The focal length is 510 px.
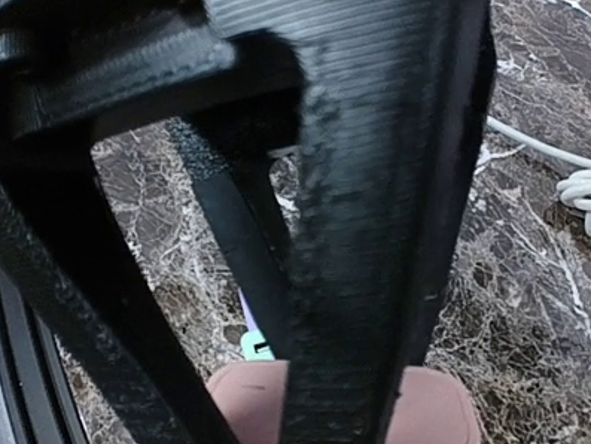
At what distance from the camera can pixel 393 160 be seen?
0.116 feet

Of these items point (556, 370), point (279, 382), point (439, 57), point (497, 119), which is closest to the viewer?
point (439, 57)

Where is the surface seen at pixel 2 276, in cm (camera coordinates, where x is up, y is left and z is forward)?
(-4.5, 25.8, 39.7)

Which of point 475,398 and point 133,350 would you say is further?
point 475,398

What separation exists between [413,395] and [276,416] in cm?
2.2

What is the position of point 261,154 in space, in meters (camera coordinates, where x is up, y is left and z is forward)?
(0.013, 0.007, 0.101)

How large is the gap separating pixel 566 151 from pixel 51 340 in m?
0.439

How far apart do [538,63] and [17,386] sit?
539 millimetres

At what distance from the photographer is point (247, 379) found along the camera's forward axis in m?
0.082

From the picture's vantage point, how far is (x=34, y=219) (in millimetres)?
52

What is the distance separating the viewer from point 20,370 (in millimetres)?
346

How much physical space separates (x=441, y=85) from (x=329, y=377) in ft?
0.090

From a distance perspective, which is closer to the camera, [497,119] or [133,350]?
[133,350]

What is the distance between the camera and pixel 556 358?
0.973ft

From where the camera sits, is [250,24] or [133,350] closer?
[250,24]

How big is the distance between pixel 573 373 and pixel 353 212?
0.322 metres

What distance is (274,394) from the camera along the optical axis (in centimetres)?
7.9

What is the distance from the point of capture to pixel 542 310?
1.034ft

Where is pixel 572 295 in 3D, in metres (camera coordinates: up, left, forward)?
(-0.050, -0.192, 0.317)

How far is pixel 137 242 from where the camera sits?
0.392 metres

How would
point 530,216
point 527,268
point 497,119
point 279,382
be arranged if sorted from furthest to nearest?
point 497,119 > point 530,216 > point 527,268 > point 279,382

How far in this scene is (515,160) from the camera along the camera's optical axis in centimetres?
38.4

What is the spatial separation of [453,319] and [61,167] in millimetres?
304
